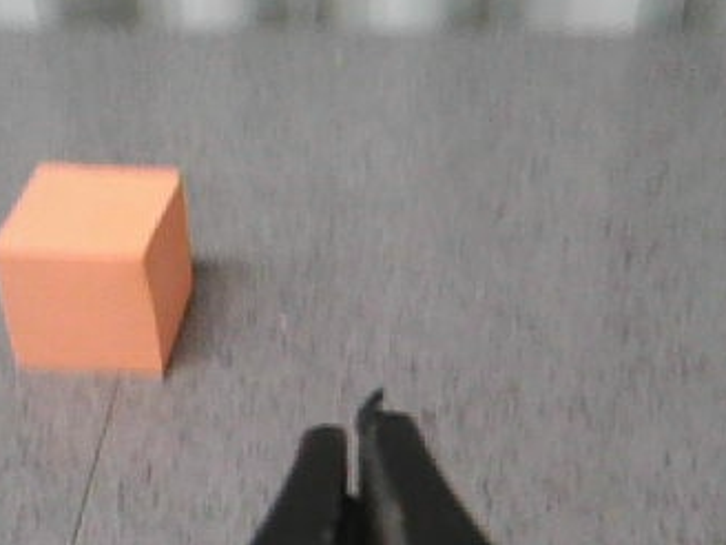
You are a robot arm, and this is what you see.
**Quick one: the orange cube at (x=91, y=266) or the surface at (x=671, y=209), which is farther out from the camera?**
the surface at (x=671, y=209)

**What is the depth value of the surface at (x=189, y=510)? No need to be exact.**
390 millimeters

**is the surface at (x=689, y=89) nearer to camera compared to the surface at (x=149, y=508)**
no

